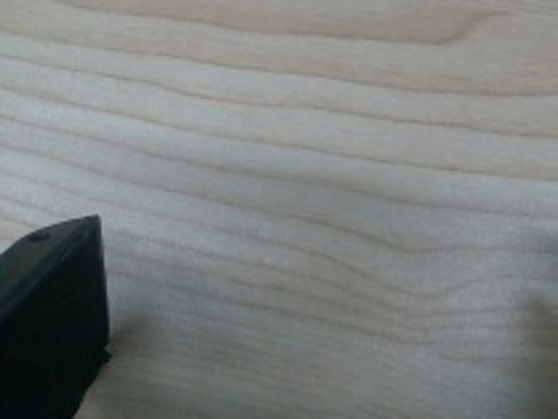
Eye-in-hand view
- What's the camera's distance to point <367, 164>? Measure in centimetres. Leave out the unit.
= 11.9
- How far does the camera sit from point <548, 6>? Measure in centimetres. Leave out the unit.
= 14.0
- Depth of point <254, 118> from the viewer? Measure in centimetres. Leave out the unit.
= 12.5
